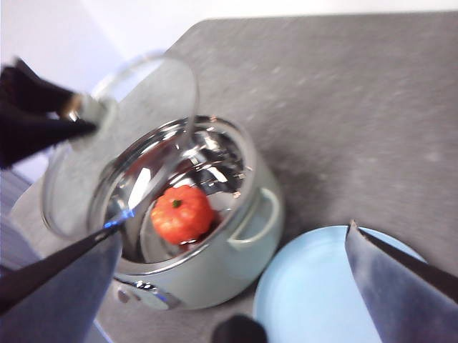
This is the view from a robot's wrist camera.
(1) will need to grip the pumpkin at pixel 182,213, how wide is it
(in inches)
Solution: Something like 3.1 inches.
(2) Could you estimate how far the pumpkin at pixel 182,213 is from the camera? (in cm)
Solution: About 40.0 centimetres.
